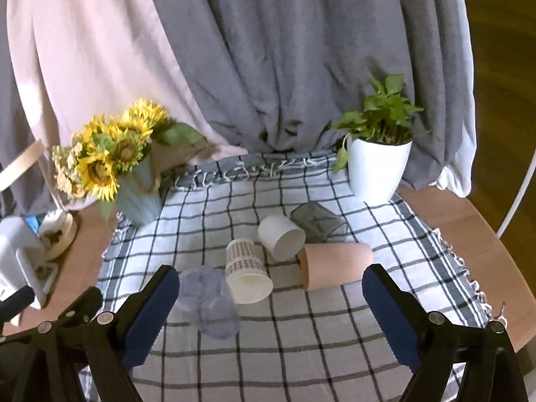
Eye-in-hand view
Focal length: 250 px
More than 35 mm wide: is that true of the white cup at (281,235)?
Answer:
yes
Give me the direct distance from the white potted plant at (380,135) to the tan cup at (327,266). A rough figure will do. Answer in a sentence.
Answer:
The estimated distance from the tan cup at (327,266) to the white potted plant at (380,135) is 298 mm.
